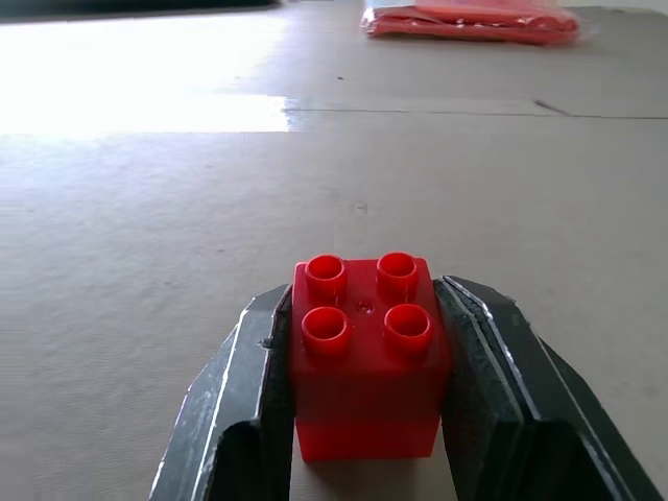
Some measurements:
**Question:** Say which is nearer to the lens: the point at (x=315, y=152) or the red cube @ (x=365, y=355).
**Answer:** red cube @ (x=365, y=355)

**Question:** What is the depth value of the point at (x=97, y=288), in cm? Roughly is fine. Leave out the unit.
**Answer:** 13

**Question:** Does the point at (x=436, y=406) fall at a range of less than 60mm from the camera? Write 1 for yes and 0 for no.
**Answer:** 0

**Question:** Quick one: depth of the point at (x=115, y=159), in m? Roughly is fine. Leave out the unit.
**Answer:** 0.20

